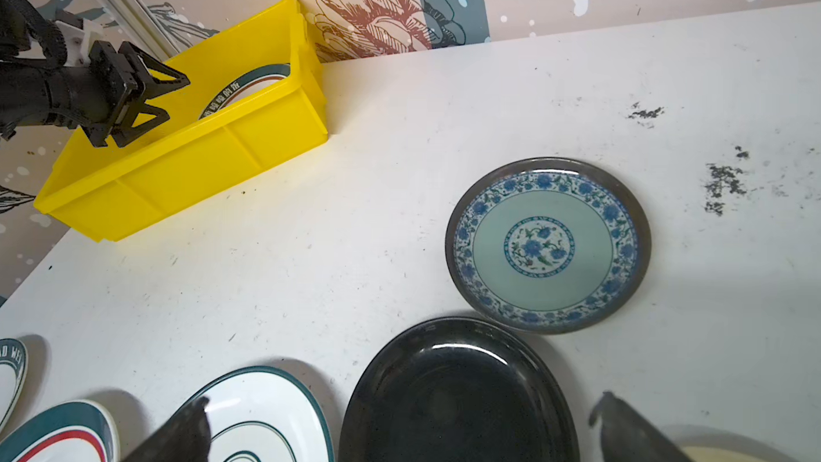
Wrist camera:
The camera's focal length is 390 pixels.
Along the tool axis, the black plate seen at (456, 444) sits beyond the tool tip by 10cm.
Relative to where the gripper currently aims, the black plate seen at (456, 444) lies 3cm right and 16cm down.
